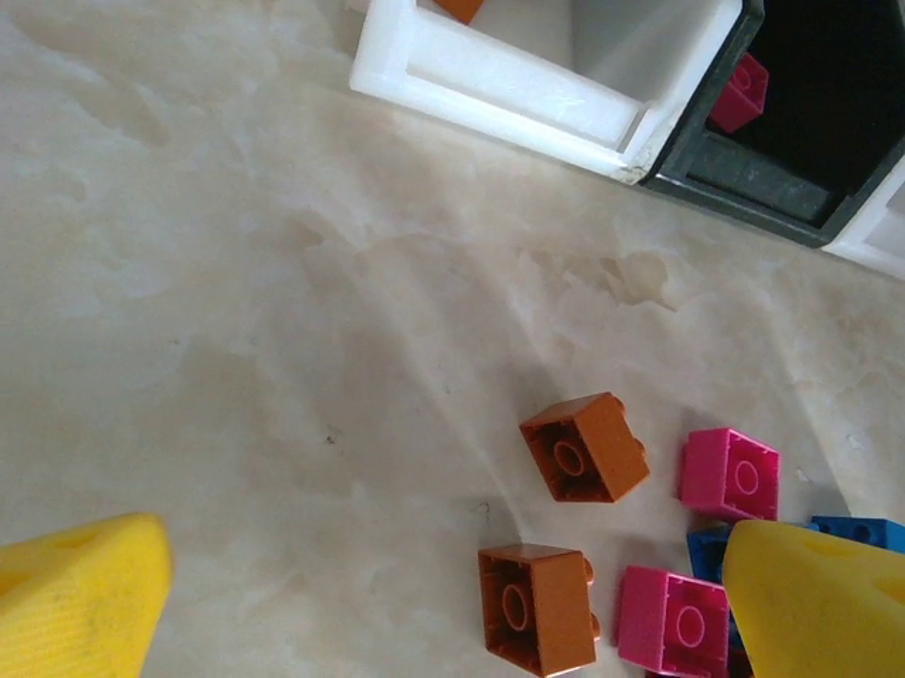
1. To push the blue lego at 881,533 off the farther of the photo's left and right edges, which side of it do I poke, right or left? Return JSON.
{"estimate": "right"}
2. If I put my fingers on the right side of the blue lego at 881,533, from the camera's view, are they between the blue lego at 881,533 and the orange lego at 588,455? Return JSON.
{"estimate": "no"}
3. Pulling the black container at 796,173 toward the side edge of the photo it's closest to: left or right? Return JSON.
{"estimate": "right"}
4. Tapping the black container at 796,173 on its left edge sends it which way, toward the centre or away from the centre of the image? Return JSON.
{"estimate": "away from the centre"}
